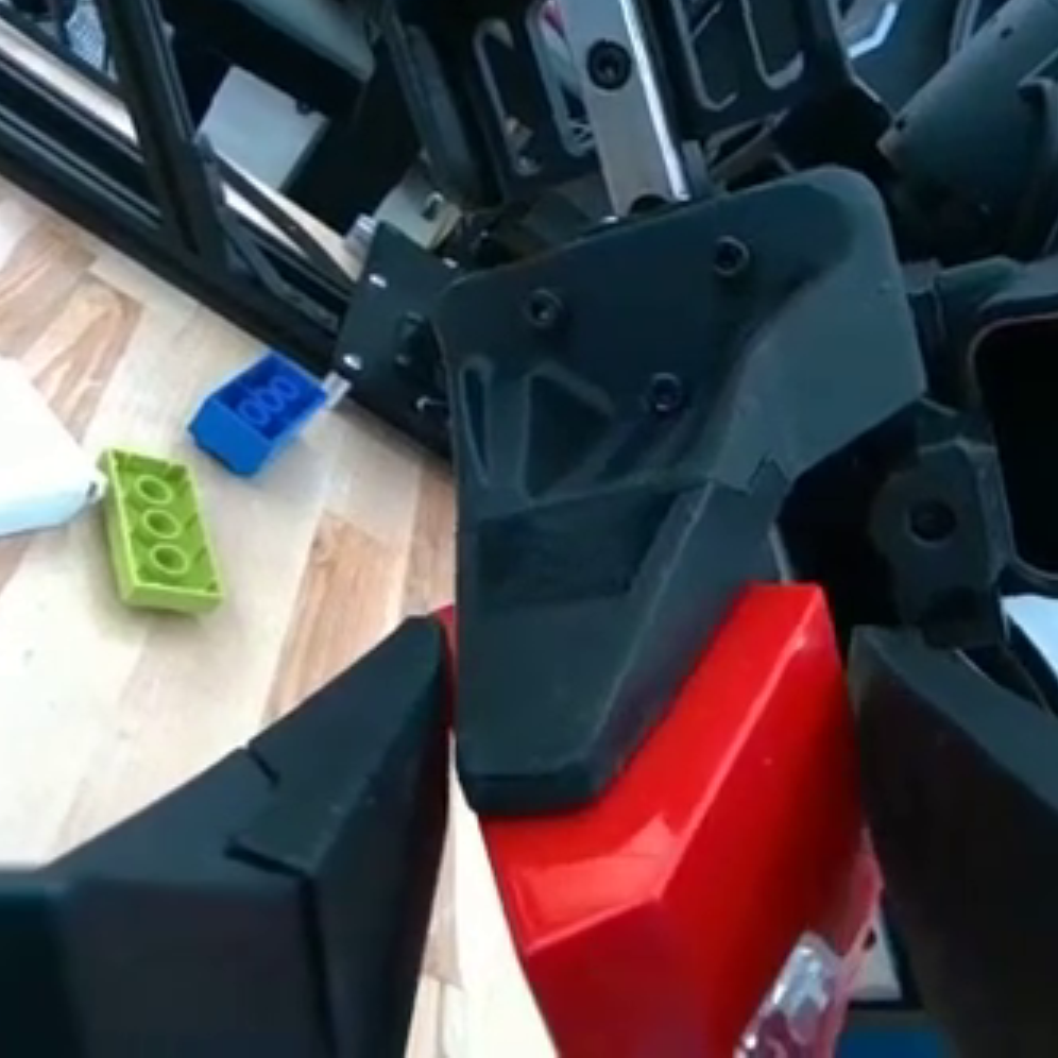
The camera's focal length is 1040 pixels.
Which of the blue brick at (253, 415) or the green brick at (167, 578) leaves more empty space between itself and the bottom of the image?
the blue brick
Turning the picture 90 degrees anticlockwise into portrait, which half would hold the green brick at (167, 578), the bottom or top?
bottom
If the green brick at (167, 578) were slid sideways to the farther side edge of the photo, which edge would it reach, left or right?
right
